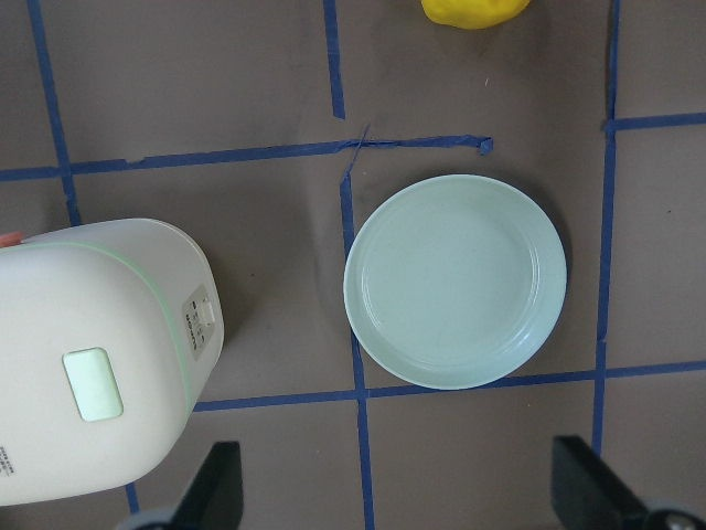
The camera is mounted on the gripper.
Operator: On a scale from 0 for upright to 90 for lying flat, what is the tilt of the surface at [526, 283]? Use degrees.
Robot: Approx. 79 deg.
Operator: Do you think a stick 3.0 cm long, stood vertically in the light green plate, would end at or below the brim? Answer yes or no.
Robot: No.
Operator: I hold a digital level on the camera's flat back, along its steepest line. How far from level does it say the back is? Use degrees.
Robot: Approx. 14 deg.
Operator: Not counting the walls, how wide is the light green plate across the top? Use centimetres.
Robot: Approx. 18.8 cm.
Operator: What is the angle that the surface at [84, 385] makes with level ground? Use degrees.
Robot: Approx. 2 deg.
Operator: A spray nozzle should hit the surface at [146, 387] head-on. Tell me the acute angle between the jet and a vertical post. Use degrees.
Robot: Approx. 28 deg.
